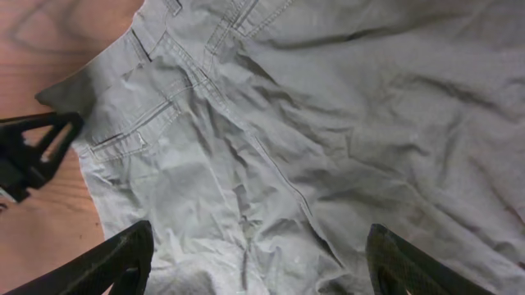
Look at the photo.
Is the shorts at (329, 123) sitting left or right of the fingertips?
right
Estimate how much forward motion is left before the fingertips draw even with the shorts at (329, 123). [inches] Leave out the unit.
7.1
